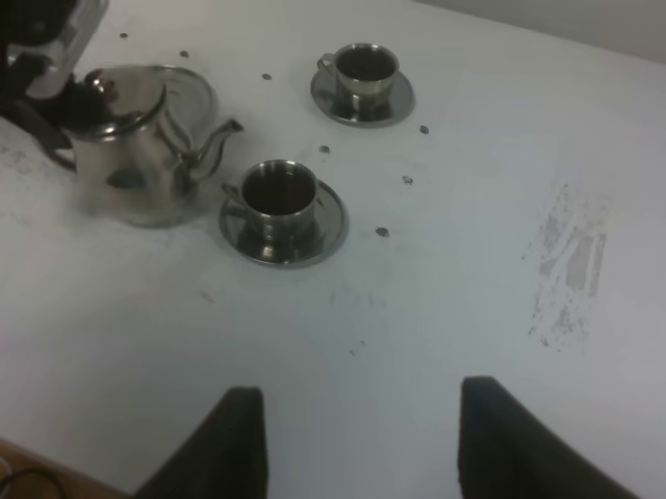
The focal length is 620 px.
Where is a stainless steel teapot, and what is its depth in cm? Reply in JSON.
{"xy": [142, 161], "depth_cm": 42.0}
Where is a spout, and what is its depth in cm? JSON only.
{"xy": [206, 161], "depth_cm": 49.0}
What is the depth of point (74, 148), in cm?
40.5
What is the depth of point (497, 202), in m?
0.510
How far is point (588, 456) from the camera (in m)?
0.362
